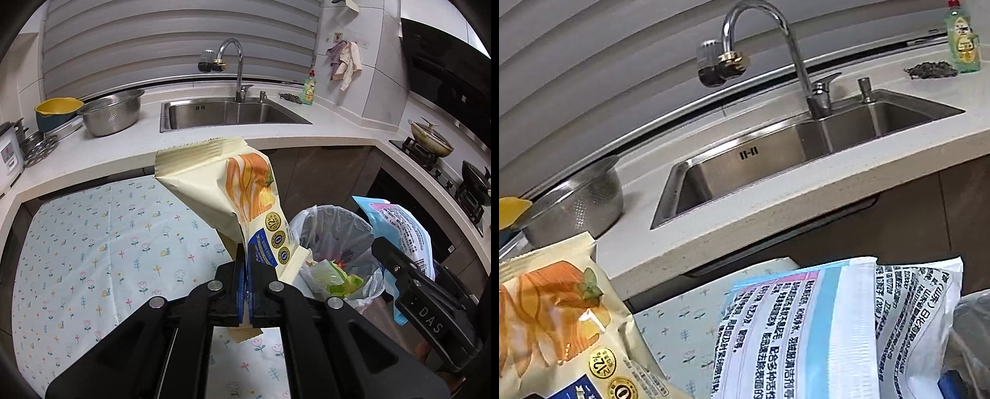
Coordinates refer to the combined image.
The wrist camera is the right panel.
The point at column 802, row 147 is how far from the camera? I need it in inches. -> 40.5 in.
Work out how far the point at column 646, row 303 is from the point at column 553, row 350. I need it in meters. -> 0.424 m.
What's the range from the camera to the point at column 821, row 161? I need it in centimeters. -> 63.7 cm.
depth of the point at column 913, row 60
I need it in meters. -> 1.061 m.
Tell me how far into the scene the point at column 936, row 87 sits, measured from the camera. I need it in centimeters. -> 85.8 cm.
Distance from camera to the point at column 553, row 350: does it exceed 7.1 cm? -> Yes.
